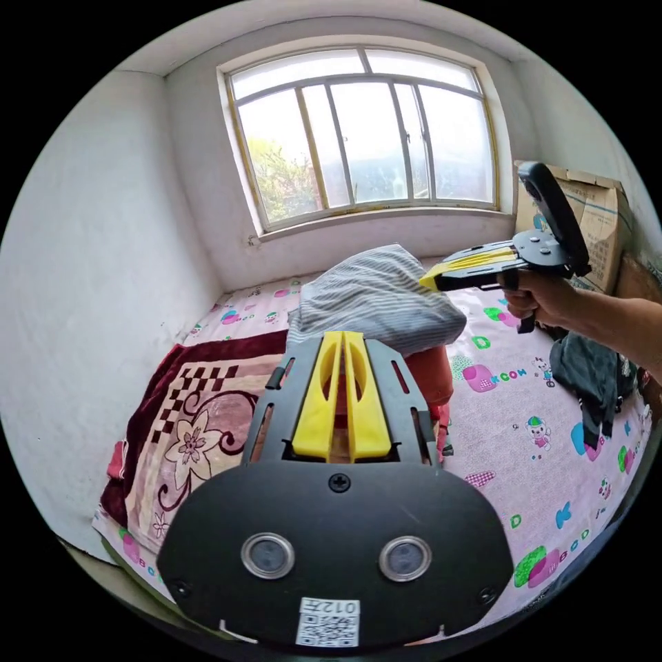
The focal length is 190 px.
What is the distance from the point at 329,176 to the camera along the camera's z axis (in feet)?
4.547

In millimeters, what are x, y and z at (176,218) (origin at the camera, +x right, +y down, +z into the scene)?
(-1385, -1039, 1201)

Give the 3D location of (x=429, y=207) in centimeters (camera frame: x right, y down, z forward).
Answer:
(90.1, -119.0, 144.8)

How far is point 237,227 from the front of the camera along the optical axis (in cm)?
152.9

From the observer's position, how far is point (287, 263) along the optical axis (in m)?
1.789

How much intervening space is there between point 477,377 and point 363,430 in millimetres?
870

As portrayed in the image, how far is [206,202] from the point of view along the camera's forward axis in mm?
1328

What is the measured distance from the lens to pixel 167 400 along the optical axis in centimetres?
88.8

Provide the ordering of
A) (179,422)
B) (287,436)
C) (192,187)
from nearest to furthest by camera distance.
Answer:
1. (287,436)
2. (179,422)
3. (192,187)

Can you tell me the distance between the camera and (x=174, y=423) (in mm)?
782

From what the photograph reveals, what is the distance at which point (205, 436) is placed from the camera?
70.9 cm

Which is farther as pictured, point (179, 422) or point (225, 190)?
point (225, 190)

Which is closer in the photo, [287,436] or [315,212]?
[287,436]

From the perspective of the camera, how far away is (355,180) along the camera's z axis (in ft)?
4.697

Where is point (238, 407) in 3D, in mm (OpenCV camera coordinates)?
(-437, 332, 810)

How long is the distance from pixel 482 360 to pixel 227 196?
2202 millimetres

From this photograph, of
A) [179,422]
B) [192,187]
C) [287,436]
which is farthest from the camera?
[192,187]

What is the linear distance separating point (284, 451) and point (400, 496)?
0.041 m

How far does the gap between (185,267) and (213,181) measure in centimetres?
82.8

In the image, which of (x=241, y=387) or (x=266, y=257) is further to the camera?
(x=266, y=257)

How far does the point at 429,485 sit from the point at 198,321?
1.961 m

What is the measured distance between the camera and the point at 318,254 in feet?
5.732

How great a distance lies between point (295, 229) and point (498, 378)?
1811 millimetres
